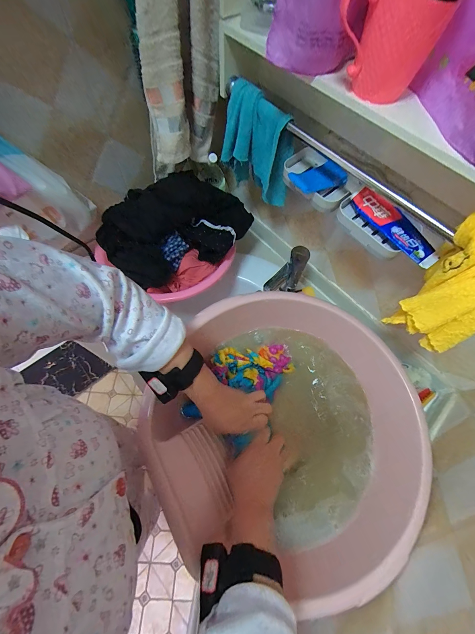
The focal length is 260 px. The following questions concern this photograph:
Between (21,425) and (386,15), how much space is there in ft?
1.611

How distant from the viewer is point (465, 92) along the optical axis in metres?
0.291

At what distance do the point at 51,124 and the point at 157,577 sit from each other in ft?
4.906

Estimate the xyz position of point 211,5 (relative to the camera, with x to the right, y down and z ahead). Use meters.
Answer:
(-0.040, -0.478, 0.402)

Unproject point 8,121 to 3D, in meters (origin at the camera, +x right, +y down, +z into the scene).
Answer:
(-0.428, -0.365, 0.488)

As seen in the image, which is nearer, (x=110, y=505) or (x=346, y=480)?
(x=110, y=505)

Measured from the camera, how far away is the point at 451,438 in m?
0.512

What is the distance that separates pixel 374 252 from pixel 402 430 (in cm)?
36.3

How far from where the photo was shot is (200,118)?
0.514m

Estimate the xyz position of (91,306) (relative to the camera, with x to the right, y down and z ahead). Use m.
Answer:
(-0.151, -0.011, 0.269)

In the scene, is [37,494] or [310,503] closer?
[37,494]

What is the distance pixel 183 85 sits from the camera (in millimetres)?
438

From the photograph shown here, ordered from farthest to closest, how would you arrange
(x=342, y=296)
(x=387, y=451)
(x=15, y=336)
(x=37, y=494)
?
(x=342, y=296) → (x=387, y=451) → (x=15, y=336) → (x=37, y=494)

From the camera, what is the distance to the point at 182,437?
42.9cm

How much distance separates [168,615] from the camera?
3.192ft

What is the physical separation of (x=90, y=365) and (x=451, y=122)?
1504 millimetres

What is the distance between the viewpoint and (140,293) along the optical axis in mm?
325

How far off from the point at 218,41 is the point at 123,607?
713 mm

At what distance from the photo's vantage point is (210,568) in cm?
31.4

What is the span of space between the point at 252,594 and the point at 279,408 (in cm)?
28.4

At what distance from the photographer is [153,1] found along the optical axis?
35.3 centimetres

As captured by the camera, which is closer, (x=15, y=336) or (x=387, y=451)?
(x=15, y=336)

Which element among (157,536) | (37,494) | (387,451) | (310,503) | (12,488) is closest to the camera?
(12,488)
